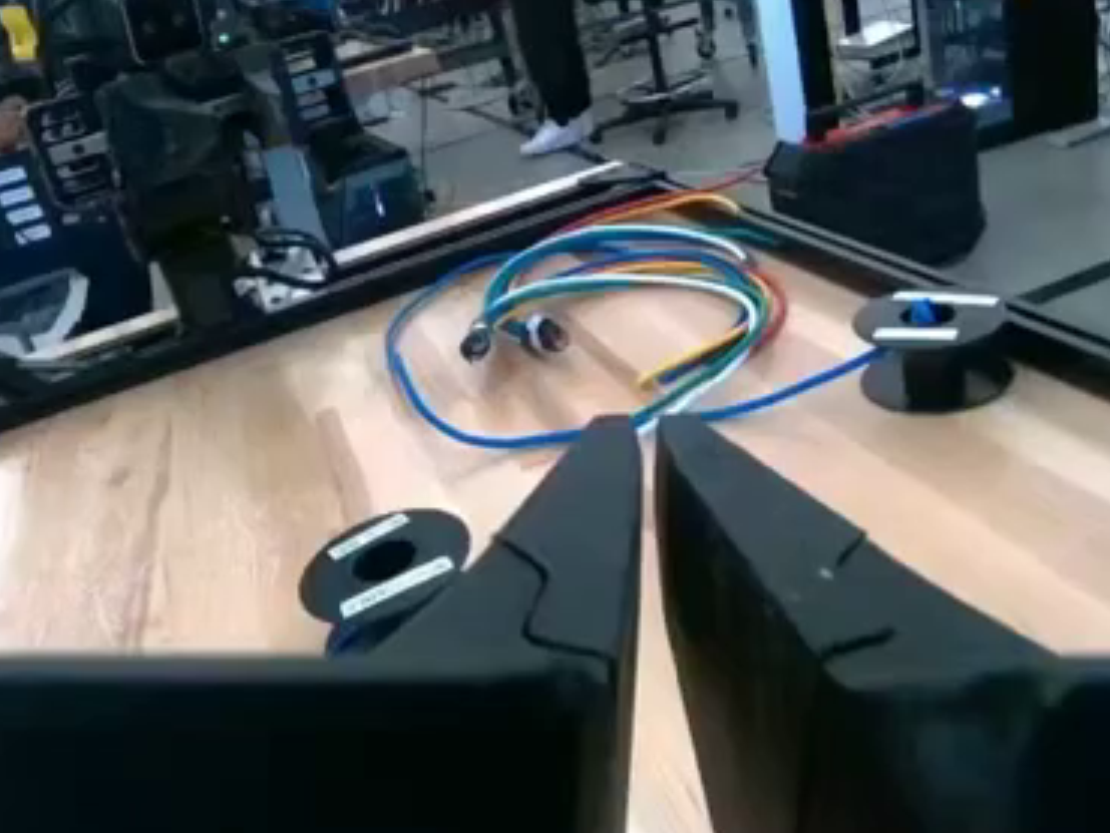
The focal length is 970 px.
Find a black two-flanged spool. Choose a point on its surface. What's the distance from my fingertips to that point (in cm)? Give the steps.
Where the fingertips would meet: pixel (647, 466), depth ≈ 10.9 cm
Black two-flanged spool: pixel (940, 371), depth ≈ 44.1 cm
Ahead = object depth − fingertip depth = 44.1 − 10.9 = 33.2 cm
Right of the fingertips ≈ 16.6 cm
Down from the fingertips ≈ 1.4 cm
Straight-line distance = √(ahead² + right² + down²) = √(33.2² + 16.6² + 1.4²) = 37.1 cm
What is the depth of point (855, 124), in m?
2.446
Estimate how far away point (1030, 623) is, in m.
0.308
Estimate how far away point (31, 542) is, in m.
0.528
